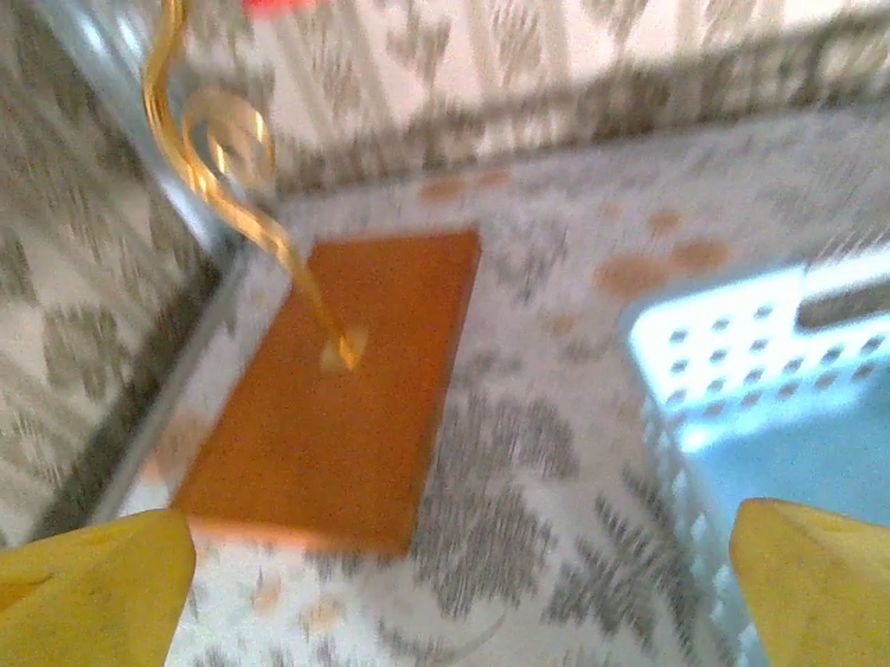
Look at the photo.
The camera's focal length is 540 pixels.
Tell me which way, left or right, the TCP should go for the pale perforated plastic basket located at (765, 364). right
Along the direction of approach, how far does the pale perforated plastic basket lie ahead of the tips, in centimeters? Number only. 10.9
